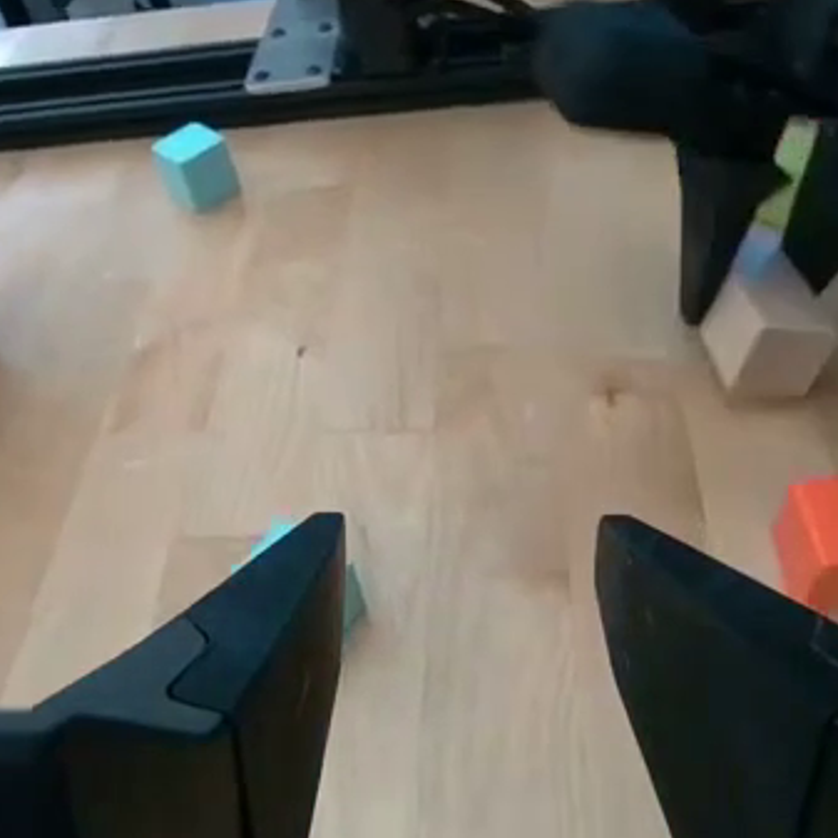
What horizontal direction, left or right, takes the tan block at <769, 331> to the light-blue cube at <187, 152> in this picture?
left

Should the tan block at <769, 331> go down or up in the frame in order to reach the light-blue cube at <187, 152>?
up

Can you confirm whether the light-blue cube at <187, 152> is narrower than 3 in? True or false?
True.

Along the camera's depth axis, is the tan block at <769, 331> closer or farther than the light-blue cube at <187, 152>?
closer

